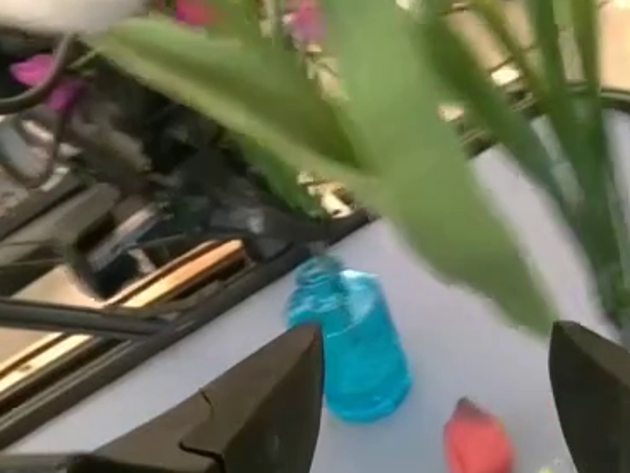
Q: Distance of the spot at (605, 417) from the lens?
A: 7.7 centimetres
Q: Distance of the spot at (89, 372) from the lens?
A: 54.0 centimetres
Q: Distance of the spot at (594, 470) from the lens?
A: 8.0 centimetres
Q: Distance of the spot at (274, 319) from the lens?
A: 50.8 centimetres
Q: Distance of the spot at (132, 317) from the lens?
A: 53.6 centimetres
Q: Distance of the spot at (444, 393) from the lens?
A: 35.0 centimetres
